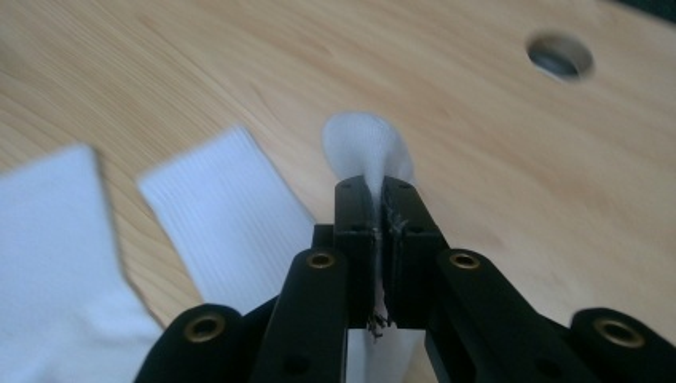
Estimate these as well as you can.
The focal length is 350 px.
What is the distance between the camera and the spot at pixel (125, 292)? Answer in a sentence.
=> From the lens, the spot at pixel (125, 292) is about 178 millimeters away.
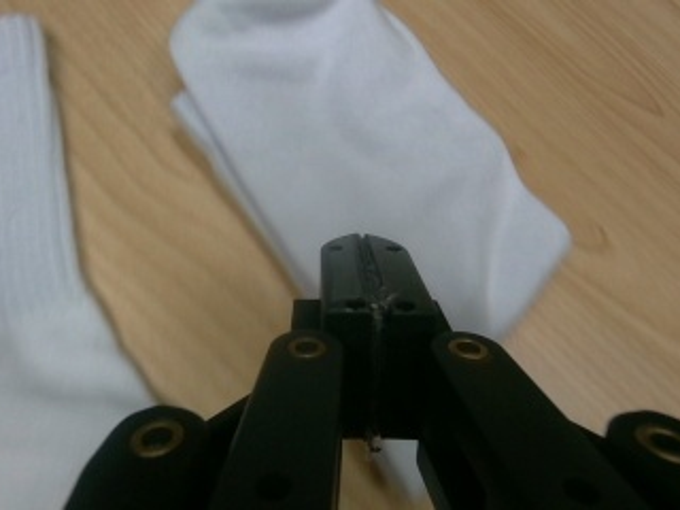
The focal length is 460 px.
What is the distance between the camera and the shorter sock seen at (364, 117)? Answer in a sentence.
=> From the lens, the shorter sock seen at (364, 117) is about 150 millimeters away.
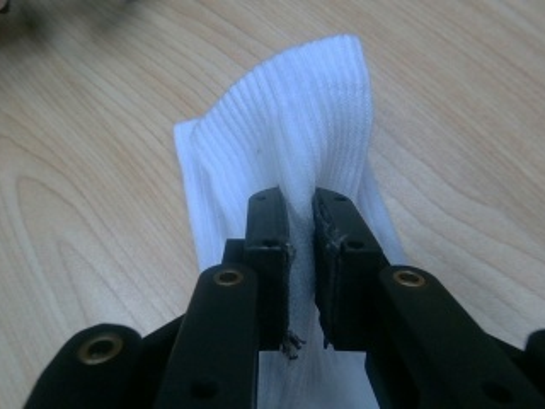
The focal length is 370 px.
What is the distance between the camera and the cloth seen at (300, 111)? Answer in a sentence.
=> From the lens, the cloth seen at (300, 111) is about 106 millimeters away.
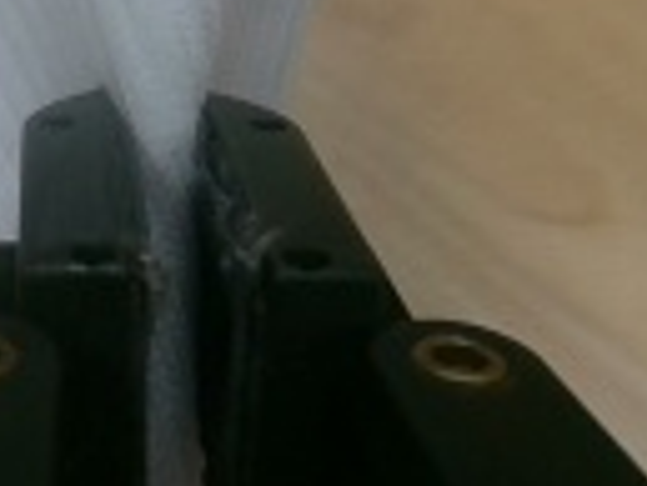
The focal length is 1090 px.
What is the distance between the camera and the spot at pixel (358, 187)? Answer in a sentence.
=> From the lens, the spot at pixel (358, 187) is about 176 millimeters away.
